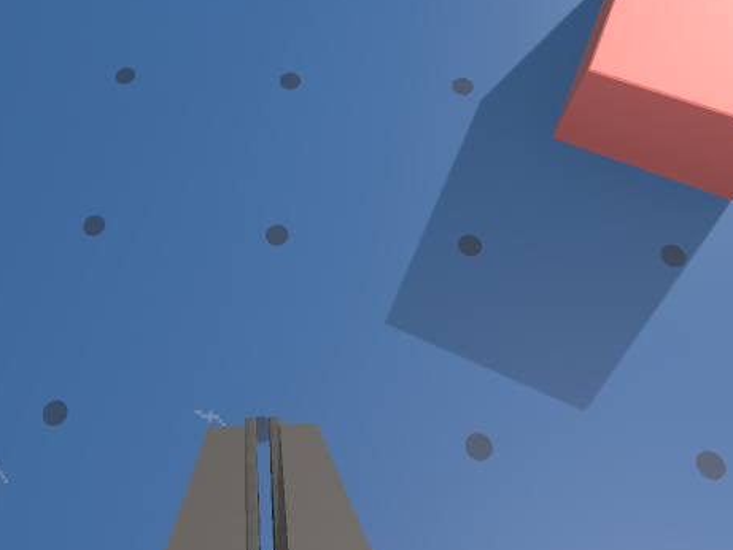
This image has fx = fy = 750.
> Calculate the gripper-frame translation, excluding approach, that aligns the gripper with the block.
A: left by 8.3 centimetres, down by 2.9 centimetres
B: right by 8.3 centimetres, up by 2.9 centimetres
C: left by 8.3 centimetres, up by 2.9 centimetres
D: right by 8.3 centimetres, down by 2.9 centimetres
B: right by 8.3 centimetres, up by 2.9 centimetres
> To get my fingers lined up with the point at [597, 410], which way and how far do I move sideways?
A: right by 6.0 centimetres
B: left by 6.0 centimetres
A: right by 6.0 centimetres
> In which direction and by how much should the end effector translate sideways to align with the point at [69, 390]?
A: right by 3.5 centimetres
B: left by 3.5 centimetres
B: left by 3.5 centimetres
